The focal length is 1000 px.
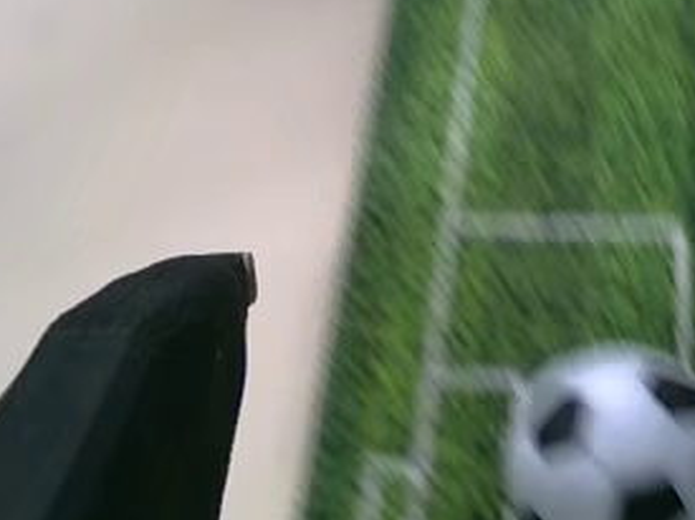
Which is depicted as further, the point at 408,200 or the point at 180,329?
the point at 408,200

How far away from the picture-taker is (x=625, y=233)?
129mm

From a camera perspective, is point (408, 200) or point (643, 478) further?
point (408, 200)

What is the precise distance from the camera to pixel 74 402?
0.072 meters

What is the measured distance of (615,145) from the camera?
0.136 m

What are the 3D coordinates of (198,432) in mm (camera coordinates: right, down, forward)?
(-12, 14, 87)

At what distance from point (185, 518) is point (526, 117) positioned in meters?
0.081

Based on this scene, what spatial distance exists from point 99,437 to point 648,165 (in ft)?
0.294

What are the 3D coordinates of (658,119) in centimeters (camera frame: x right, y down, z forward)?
(4.4, -2.0, 13.7)

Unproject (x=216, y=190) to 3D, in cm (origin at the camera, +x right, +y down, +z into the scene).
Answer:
(-1.8, -1.0, 14.6)

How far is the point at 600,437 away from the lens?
97mm

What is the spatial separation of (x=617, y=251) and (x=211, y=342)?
2.40 inches

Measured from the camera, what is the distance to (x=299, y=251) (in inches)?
5.42

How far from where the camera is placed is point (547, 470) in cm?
10.0

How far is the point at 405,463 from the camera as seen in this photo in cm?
12.0

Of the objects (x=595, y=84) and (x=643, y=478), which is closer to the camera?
(x=643, y=478)

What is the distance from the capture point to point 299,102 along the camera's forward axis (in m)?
0.151

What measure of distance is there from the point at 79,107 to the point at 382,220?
5.3cm

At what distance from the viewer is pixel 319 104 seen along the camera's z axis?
0.491ft

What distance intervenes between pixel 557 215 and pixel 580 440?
42 mm
